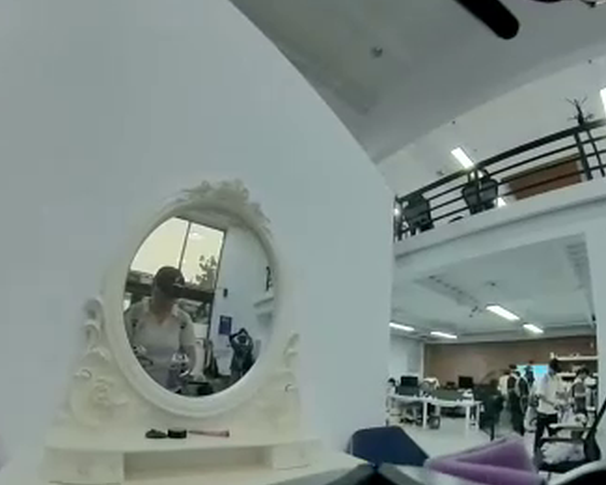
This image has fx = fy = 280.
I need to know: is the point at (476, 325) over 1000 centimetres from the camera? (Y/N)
N.
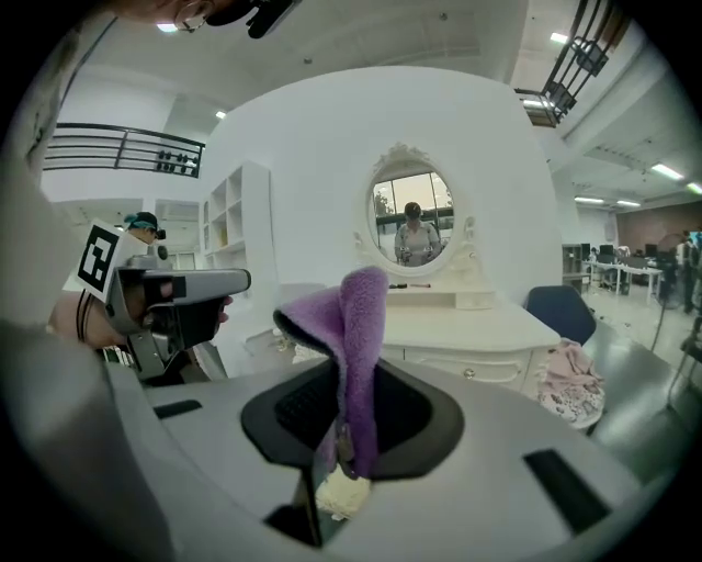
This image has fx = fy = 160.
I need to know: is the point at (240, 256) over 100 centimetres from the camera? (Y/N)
Y.
